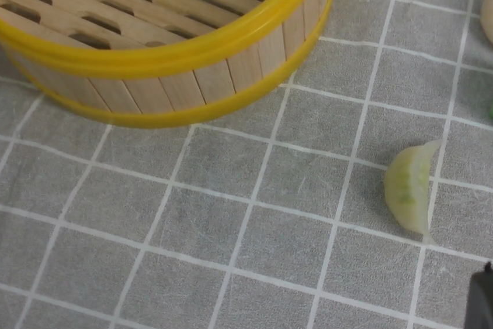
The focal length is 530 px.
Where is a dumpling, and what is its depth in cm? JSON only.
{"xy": [407, 175], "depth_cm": 28.1}
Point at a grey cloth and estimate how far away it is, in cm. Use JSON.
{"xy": [191, 254], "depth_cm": 29.1}
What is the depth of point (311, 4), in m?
0.30
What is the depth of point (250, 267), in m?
0.29
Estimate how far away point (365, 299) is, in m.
0.28
